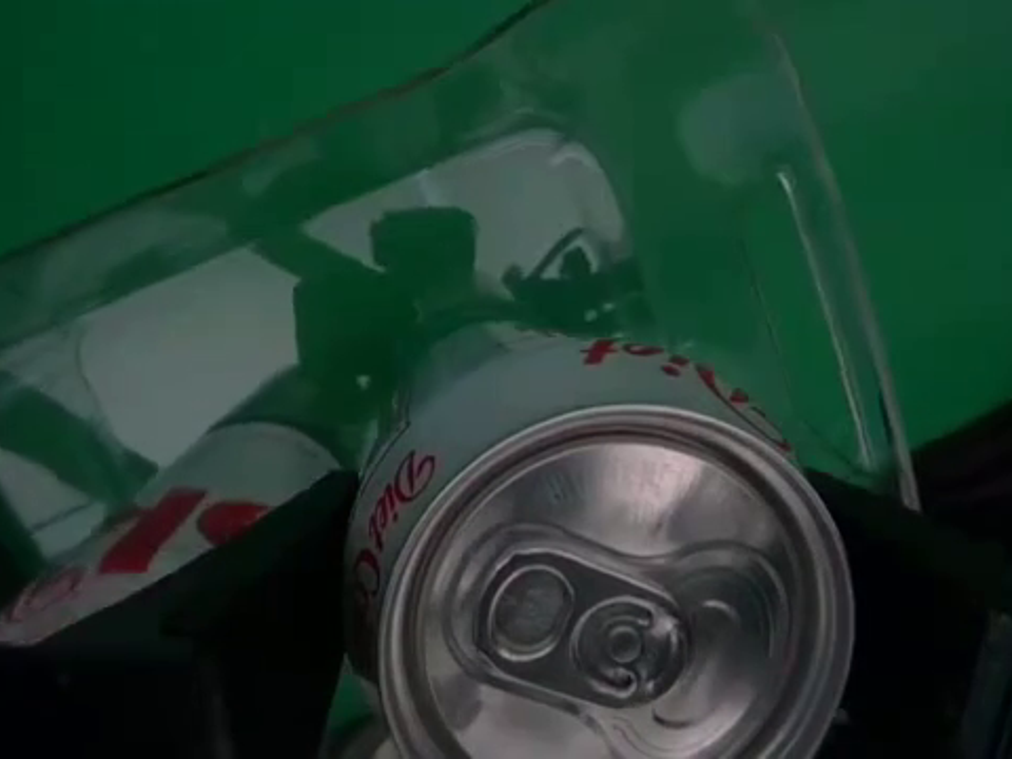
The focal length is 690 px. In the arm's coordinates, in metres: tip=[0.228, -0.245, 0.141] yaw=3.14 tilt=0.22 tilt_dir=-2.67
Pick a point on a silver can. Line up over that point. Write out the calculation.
Silver can: pixel (606, 568)
Spot straight below the gripper: (563, 504)
Offset right in the image: about -0.004 m
Offset up in the image: about 0.008 m (measured in the arm's xy plane; from this camera angle, the point appears below the landing spot)
Image right, in the arm's axes = (cos(yaw), sin(yaw)) = (cos(3.14), sin(3.14)) = (-1.000, 0.002)
Image up, in the arm's axes = (-sin(yaw), cos(yaw)) = (-0.002, -1.000)
Move = offset right * image right + offset up * image up = -0.004 * (-1.000, 0.002) + 0.008 * (-0.002, -1.000) = (0.004, -0.008) m
Target = tip + move = (0.228, -0.245) + (0.004, -0.008) = (0.232, -0.253) m
Length of the move = sqrt(0.004^2 + (-0.008)^2) = 0.009 m
Lined up before the move (within 0.02 m)? 0.009 < 0.02, so yes
